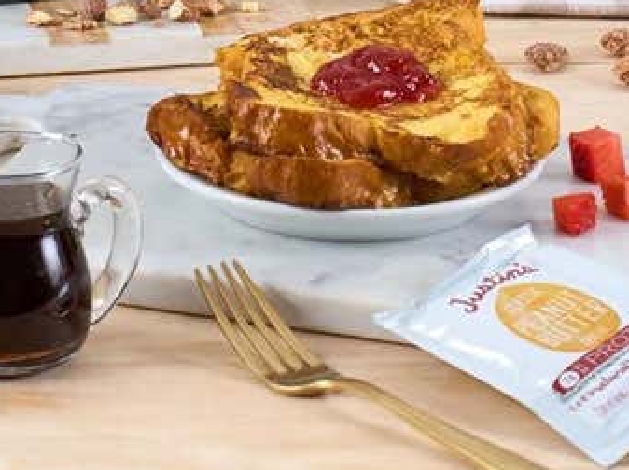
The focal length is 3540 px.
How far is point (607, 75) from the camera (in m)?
1.524
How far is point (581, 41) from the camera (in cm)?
156.8
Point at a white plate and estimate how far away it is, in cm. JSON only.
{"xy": [346, 219], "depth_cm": 130.3}
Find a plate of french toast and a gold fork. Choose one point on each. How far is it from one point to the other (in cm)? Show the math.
Plate of french toast: at (359, 124), depth ~ 130.7 cm
Gold fork: at (318, 377), depth ~ 123.8 cm
Difference in the image plane ~ 8.4 cm
Depth difference = 130.7 - 123.8 = 6.9 cm
Straight-line distance = sqrt(difference in the image plane**2 + depth difference**2) = sqrt(8.4**2 + 6.9**2) = 10.9 cm
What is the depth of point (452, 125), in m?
1.323
